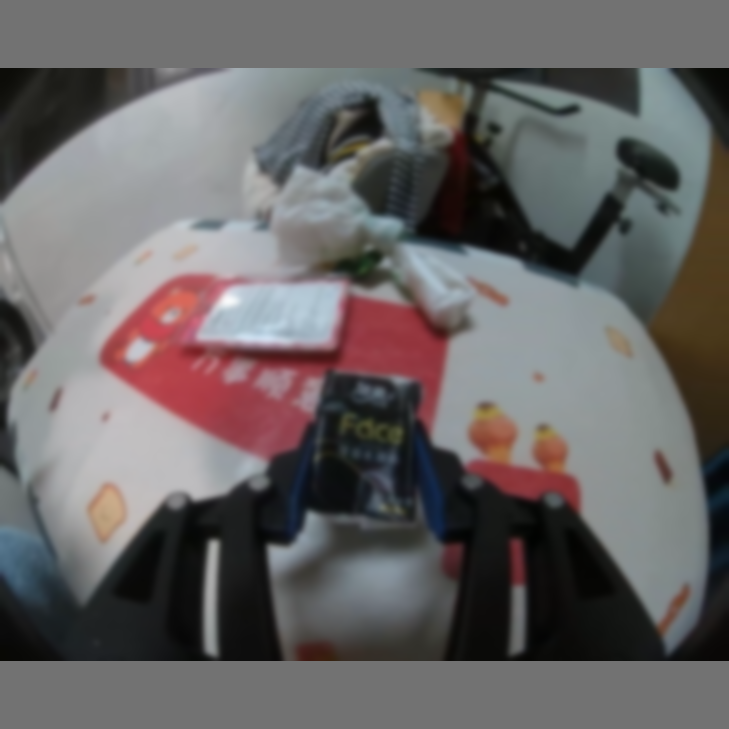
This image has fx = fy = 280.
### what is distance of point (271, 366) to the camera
0.215 m

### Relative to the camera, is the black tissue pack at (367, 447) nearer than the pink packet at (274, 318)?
yes

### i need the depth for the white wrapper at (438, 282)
0.226 m

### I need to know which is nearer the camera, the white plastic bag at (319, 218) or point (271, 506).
point (271, 506)

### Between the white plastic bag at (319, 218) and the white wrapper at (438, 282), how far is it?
0.126 m

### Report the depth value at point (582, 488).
0.135 m

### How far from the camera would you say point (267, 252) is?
0.355 m

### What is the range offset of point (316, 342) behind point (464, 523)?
0.152 m

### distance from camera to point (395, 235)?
0.260 m

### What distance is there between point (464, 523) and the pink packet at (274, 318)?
0.217 m

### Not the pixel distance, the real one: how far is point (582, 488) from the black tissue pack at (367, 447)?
0.164 m

